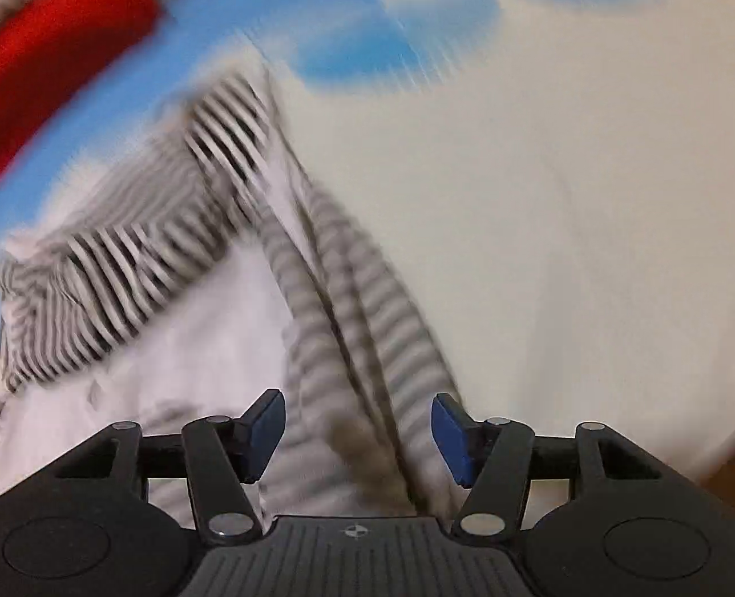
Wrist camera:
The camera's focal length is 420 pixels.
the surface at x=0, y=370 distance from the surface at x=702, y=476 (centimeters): 77.5
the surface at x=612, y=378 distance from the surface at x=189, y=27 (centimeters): 105.2
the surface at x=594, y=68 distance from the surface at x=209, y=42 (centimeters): 67.9
